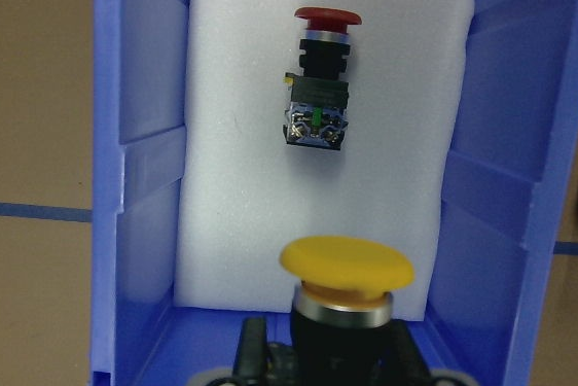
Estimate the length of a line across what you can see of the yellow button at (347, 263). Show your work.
True size ≈ 4.0 cm
Endpoints: (285, 247), (411, 281)
Apparent size = √((411 − 285)² + (281 − 247)²) = 131 px
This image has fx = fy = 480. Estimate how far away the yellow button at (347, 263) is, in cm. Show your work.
Distance = focal length × true size ÷ apparent size = 480 × 4.0 ÷ 131 = 14.7 cm
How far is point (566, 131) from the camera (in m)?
0.197
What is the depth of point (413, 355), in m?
0.130
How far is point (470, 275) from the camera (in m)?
0.264
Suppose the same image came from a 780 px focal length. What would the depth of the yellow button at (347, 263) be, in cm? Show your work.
Distance = focal length × true size ÷ apparent size = 780 × 4.0 ÷ 131 = 23.8 cm
